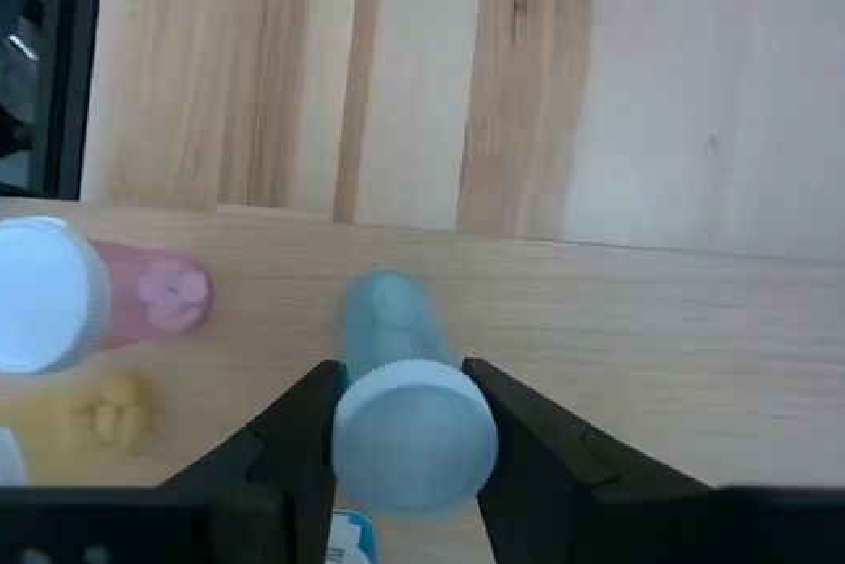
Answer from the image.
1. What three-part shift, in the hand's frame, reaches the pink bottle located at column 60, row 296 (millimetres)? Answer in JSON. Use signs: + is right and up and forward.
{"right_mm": -59, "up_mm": 25, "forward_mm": -15}
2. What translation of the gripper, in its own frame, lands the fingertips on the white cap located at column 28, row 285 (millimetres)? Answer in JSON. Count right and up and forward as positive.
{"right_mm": -64, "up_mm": 27, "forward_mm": -14}
